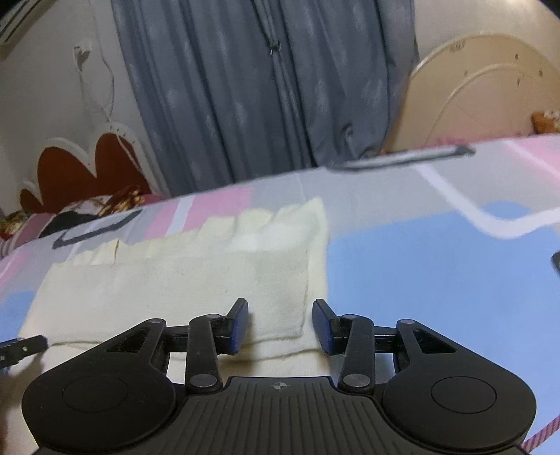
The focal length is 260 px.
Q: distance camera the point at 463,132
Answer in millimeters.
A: Depth: 1013 millimeters.
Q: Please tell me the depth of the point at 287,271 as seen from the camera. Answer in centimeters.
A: It's 19.4 centimeters away.
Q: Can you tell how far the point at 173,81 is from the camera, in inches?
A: Roughly 34.3 inches.
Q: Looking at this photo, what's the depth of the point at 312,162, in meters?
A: 1.132 meters or so.
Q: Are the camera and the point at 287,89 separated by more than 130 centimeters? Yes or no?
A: No.
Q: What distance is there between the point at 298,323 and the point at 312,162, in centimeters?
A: Estimated: 106.6 centimeters.
